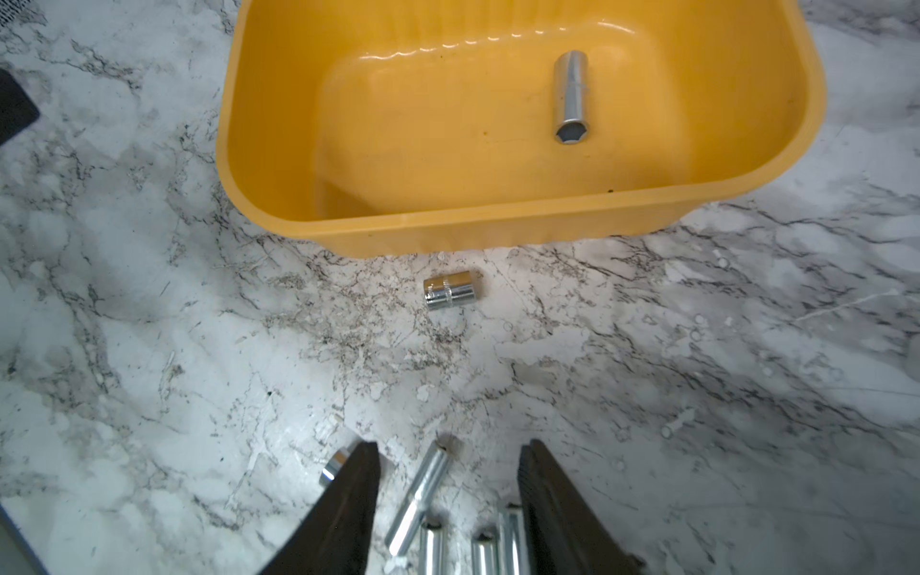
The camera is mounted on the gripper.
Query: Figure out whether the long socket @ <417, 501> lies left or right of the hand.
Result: The long socket @ <417, 501>? left.
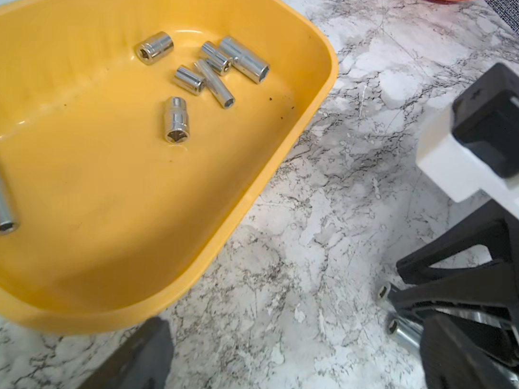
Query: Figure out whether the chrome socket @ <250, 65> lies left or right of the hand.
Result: The chrome socket @ <250, 65>? left.
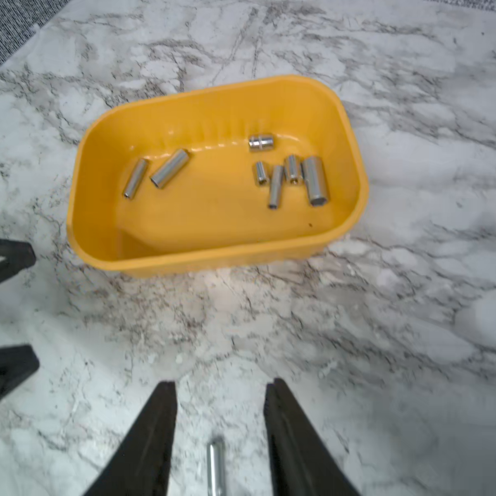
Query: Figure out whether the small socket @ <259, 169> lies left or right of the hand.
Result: The small socket @ <259, 169>? right.
